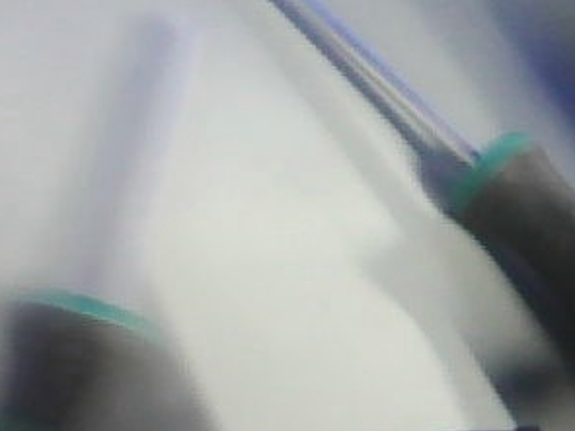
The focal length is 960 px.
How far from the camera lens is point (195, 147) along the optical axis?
0.24 meters

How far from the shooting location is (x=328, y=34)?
0.28 m

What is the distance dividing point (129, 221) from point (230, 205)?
0.03m

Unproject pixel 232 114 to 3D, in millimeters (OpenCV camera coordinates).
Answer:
(-15, -27, 255)

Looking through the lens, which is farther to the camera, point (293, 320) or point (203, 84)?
point (203, 84)

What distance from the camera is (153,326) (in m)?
0.21

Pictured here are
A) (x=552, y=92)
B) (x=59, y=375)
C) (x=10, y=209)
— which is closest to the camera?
(x=59, y=375)

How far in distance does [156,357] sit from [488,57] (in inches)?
6.54

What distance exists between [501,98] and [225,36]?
93mm

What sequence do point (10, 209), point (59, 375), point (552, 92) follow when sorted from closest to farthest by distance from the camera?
point (59, 375), point (10, 209), point (552, 92)

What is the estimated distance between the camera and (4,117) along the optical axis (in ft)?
0.74

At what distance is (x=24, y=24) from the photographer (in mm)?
245

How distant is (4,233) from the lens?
207mm

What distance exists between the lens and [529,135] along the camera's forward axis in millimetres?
306

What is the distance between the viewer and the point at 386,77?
11.16 inches

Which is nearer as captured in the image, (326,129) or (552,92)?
(326,129)

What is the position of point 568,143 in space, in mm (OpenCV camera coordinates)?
(87, -22, 311)

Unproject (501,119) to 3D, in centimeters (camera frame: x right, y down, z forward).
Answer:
(6.5, -2.9, 30.3)

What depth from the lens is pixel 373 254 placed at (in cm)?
24.6

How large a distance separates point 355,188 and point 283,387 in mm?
64

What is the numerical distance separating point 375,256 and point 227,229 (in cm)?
4.0

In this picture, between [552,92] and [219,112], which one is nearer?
[219,112]

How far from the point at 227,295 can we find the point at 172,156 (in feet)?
0.13
